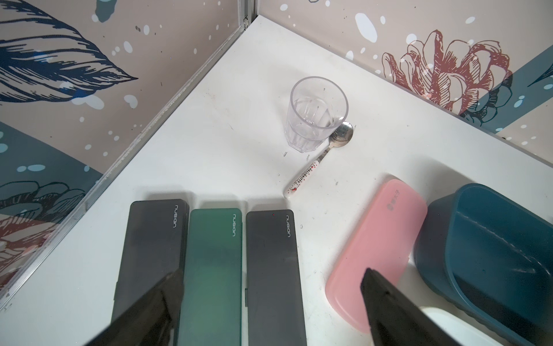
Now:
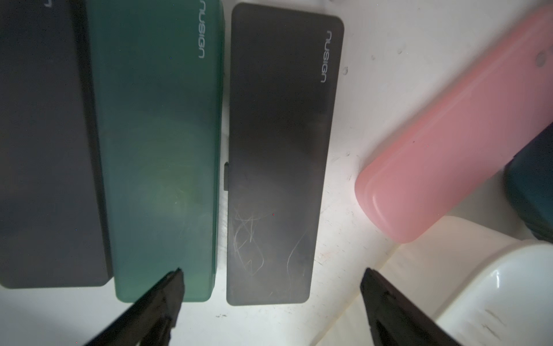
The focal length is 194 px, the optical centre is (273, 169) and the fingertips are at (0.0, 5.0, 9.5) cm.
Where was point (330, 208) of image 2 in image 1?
[314, 314]
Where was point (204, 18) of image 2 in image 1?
[235, 220]
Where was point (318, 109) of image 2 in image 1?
[289, 250]
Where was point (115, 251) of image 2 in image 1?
out of view
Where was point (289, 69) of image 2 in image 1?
[272, 233]
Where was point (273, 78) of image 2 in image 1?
[266, 239]
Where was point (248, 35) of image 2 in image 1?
[253, 223]
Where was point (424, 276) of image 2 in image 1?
out of view
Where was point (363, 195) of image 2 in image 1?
[330, 298]
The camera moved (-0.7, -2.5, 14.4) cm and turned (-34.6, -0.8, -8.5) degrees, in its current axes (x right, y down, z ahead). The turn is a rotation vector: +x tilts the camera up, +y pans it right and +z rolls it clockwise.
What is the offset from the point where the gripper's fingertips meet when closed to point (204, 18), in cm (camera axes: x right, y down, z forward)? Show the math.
In image 1: (235, 220)
Lens distortion: small, but non-square pixels can throw off triangulation
Estimated depth ≈ 10.8 cm
Right of the camera ≈ -3.8 cm
Down from the camera ≈ -7.8 cm
From the fingertips = (right, down, depth) - fingertips = (-3.8, -7.8, 10.8) - (0.0, 5.0, 9.5) = (-3.8, -12.8, 1.3) cm
Between the fingers? no
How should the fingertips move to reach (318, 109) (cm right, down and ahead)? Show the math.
In image 1: (289, 250)
Lens distortion: small, but non-square pixels can throw off triangulation
Estimated depth ≈ 12.8 cm
Right of the camera ≈ 3.0 cm
Down from the camera ≈ -3.6 cm
From the fingertips = (right, down, depth) - fingertips = (3.0, -3.6, 12.8) - (0.0, 5.0, 9.5) = (3.0, -8.6, 3.3) cm
Between the fingers? no
